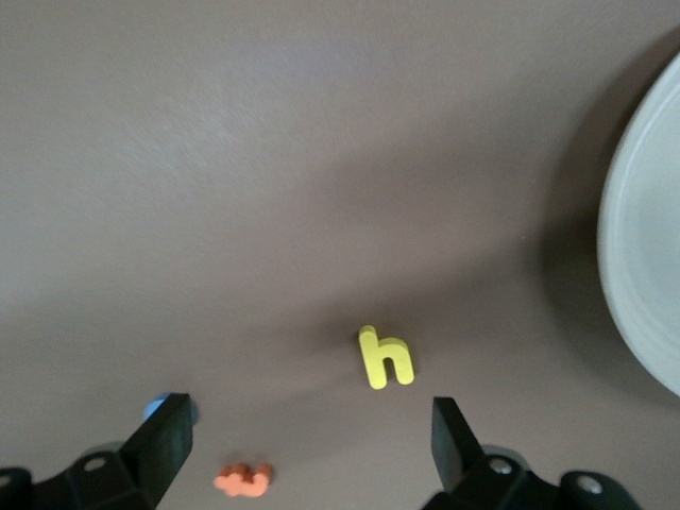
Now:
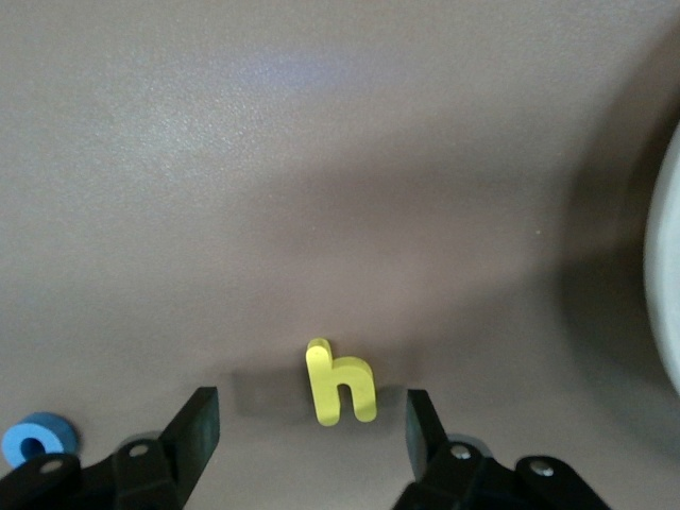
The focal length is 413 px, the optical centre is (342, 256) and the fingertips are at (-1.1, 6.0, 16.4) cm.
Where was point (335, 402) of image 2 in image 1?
[382, 372]
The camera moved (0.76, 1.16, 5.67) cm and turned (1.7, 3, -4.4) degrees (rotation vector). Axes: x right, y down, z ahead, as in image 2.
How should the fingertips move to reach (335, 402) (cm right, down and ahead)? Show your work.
In image 1: (382, 372)
Lens distortion: small
Corrected for the turn = (382, 372) rotated by (-1.7, -3, 4.4) degrees = (351, 387)
Shift in x = 351 - 335 = 16 px
Pixels from centre = 351 - 342 = 9 px
Depth = (focal length * move right - pixels from centre * move ahead) / shift = (413 * 0.76 - 9 * 5.67) / 16 = (313.88 - 51.03) / 16 = 262.85 / 16 = 16.4 cm
Right of the camera = (x - centre x) * depth / focal length = (335 - 342) * 16.4 / 413 = -0.3 cm
Down from the camera = (y - centre y) * depth / focal length = (402 - 256) * 16.4 / 413 = 5.8 cm
Offset = (right, down, depth) - fingertips = (-0.3, 5.8, 16.4) - (-1.1, 6.0, 16.4) = (0.8, -0.2, 0.0) cm
Between the fingers? yes
